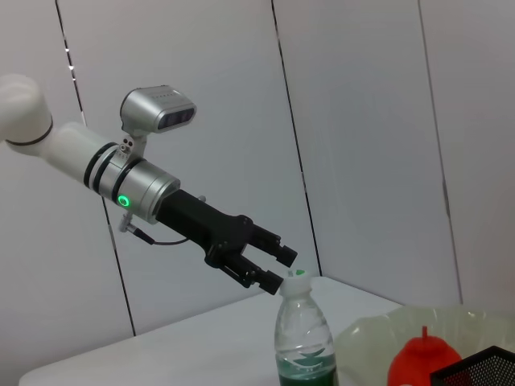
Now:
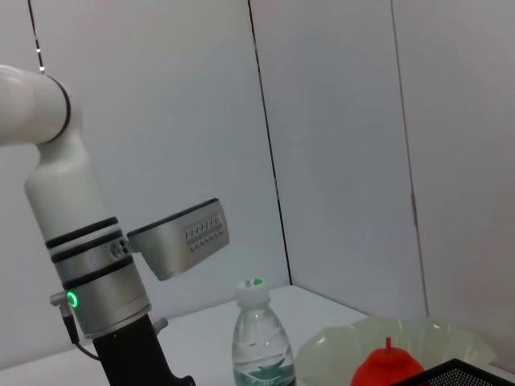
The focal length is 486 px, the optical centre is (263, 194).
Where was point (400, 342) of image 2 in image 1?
[435, 330]
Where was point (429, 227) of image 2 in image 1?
[461, 216]
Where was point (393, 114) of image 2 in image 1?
[421, 103]
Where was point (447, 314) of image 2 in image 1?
[482, 302]
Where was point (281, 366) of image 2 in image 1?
[321, 354]
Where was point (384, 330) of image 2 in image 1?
[419, 319]
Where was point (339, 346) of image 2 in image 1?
[374, 336]
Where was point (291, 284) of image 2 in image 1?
[321, 275]
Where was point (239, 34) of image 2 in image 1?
[262, 28]
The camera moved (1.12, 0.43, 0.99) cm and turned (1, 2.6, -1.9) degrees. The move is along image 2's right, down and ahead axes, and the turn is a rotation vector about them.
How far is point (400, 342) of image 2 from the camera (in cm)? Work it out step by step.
Same point in image 1: (435, 330)
Lens distortion: small
With the camera's turn undone = (435, 330) rotated by (-1, -2.6, 1.9) degrees = (407, 342)
Disparity in x = 407 - 400 = 7 px, too small to triangulate
Estimated depth ≈ 62.9 cm
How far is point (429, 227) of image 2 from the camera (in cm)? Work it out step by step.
Same point in image 1: (461, 216)
Lens distortion: small
With the camera's turn undone = (461, 216) rotated by (-1, -2.6, 1.9) degrees = (435, 230)
Disparity in x = 435 - 429 = 6 px, too small to triangulate
Estimated depth ≈ 64.1 cm
